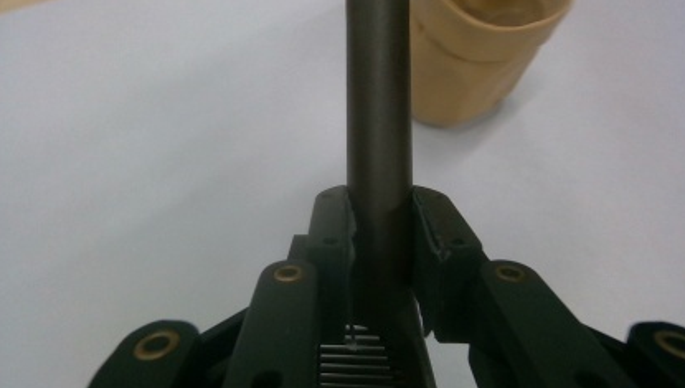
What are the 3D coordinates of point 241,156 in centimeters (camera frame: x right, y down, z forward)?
(-5.4, -2.1, 19.4)

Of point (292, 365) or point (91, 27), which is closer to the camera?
point (292, 365)

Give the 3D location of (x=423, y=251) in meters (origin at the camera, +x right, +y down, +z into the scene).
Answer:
(0.019, 0.013, 0.083)

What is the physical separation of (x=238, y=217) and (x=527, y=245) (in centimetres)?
15.8

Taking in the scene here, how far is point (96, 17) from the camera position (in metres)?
0.21

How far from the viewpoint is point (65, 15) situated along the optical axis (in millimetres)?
213

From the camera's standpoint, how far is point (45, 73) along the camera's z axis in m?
0.20

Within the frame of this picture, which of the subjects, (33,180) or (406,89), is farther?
(33,180)

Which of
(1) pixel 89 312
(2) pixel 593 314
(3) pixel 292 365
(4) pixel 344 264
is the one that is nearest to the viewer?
(3) pixel 292 365

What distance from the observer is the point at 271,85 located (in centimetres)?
21.5

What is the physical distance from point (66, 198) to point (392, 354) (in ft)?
0.57

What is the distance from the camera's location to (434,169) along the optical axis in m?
0.21

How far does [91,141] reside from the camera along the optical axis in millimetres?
185

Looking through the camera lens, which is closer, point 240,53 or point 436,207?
point 436,207

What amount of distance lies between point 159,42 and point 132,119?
0.183ft

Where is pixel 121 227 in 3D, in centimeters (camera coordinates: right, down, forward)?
(-10.6, 1.6, 17.1)

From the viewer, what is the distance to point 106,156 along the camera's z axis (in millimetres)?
183

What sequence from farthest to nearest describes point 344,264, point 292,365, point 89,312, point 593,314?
point 593,314
point 89,312
point 344,264
point 292,365

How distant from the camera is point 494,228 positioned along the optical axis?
0.20 m

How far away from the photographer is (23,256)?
16.0cm

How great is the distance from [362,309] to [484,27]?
5.05 inches

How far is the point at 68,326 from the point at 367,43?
168 mm
